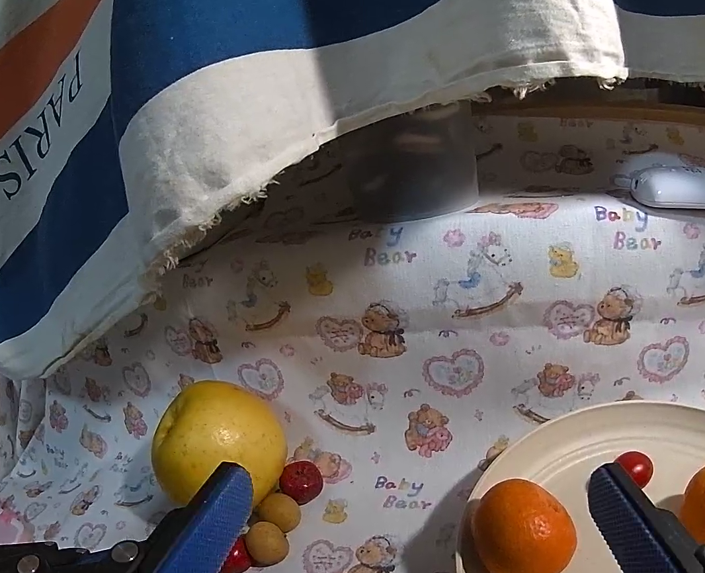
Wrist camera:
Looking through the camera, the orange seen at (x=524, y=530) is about 12cm away.
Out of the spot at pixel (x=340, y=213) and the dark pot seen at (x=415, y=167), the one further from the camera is the spot at pixel (x=340, y=213).
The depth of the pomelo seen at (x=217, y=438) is 19cm.
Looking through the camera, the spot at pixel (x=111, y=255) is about 20cm away.
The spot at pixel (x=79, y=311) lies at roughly 22cm from the camera.
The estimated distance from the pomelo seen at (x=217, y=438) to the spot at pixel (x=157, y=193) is 13cm.
